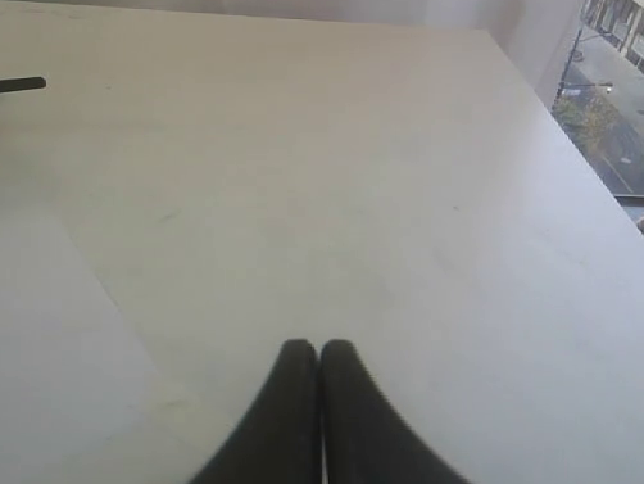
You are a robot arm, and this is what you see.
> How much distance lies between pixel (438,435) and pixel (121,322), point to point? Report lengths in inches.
It comes to 6.5 inches.
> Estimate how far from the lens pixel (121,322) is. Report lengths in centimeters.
The camera is 32.3 centimeters from pixel (121,322).
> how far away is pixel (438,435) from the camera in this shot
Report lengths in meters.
I'd say 0.289 meters.
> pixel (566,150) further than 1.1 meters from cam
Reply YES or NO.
NO
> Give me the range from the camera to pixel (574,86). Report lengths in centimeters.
Estimated at 244.0 centimeters.
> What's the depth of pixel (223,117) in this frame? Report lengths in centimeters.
Pixel (223,117) sits about 50.5 centimeters away.
